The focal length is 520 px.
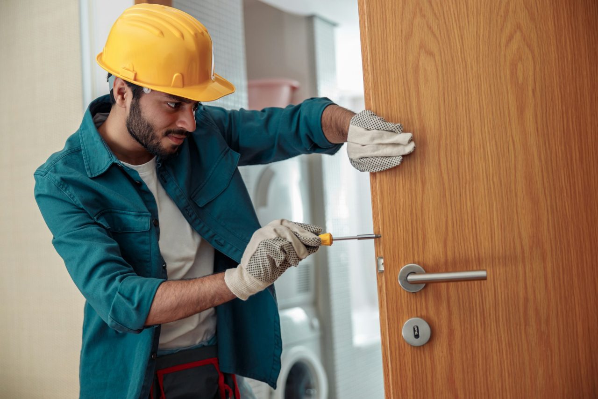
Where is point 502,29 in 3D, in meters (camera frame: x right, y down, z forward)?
(0.41, -0.34, 1.05)

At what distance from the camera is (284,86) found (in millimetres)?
2795

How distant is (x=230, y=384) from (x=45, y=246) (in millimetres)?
778

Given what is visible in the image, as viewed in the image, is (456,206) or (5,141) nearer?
(456,206)

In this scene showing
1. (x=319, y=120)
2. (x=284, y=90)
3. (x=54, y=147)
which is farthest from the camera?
(x=284, y=90)

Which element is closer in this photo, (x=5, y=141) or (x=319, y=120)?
(x=319, y=120)

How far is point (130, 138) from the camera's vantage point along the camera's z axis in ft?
4.35

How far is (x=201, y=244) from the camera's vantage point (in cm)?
140

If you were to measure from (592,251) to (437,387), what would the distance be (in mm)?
418

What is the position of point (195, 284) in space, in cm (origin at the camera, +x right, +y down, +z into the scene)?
(-22, 18, 110)

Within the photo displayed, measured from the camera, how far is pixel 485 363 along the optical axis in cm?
102

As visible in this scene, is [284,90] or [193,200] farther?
[284,90]

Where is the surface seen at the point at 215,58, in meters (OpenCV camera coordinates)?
(-0.35, -0.59, 2.18)

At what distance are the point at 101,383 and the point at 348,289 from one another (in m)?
2.09

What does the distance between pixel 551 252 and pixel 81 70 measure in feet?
4.47

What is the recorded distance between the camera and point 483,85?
3.45 feet

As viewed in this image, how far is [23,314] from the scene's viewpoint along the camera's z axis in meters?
1.81

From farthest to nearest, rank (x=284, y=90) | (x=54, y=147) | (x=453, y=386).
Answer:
(x=284, y=90) > (x=54, y=147) > (x=453, y=386)

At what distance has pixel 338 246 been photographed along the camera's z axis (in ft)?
10.0

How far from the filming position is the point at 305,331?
284cm

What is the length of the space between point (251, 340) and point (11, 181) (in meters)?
1.07

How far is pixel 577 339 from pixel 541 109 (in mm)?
465

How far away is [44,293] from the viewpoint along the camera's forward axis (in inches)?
67.4
